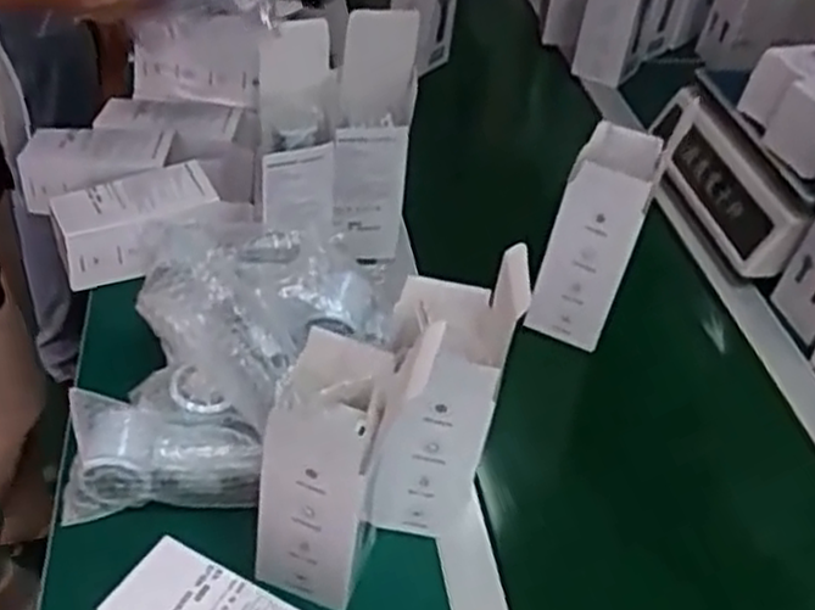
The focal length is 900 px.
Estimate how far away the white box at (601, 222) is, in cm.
83.8
